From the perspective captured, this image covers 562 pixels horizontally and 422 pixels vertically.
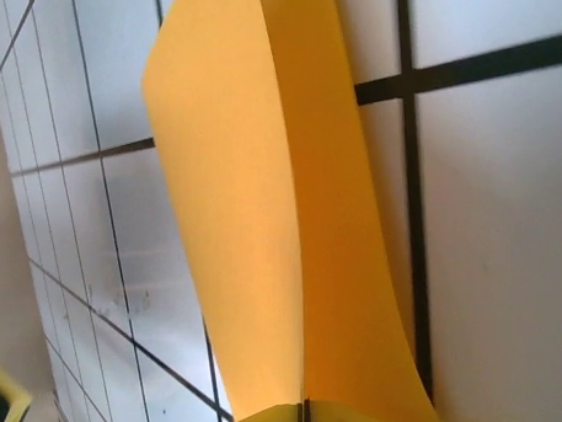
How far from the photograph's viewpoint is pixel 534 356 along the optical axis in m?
0.071

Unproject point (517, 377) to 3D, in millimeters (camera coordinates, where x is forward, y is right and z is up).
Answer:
(73, 37, -26)

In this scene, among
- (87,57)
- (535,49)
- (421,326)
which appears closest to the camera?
(535,49)

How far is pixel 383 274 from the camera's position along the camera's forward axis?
0.302 ft

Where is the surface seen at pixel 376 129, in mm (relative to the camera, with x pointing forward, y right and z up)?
(91, 18, 15)

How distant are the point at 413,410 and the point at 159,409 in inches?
7.37

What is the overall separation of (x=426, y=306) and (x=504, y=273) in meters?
0.018

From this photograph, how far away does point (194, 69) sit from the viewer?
4.87 inches

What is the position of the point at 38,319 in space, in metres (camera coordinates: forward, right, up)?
(0.634, -0.318, -0.142)

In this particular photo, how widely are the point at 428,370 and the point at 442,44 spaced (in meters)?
0.057

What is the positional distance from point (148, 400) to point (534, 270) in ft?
0.779

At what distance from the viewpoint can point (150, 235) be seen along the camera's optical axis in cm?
20.6

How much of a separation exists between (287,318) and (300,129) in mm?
41

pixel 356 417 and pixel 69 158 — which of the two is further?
pixel 69 158

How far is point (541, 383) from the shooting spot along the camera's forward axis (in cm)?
7.0

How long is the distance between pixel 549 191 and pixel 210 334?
11.8 cm

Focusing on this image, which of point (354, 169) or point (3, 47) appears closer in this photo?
point (354, 169)

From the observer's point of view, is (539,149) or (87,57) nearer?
(539,149)

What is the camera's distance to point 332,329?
10.1 centimetres

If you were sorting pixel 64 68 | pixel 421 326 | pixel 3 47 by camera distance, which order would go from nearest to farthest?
pixel 421 326, pixel 64 68, pixel 3 47

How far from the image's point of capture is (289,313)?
0.105 m

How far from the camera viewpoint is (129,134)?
206 millimetres

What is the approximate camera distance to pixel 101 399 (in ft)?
1.215
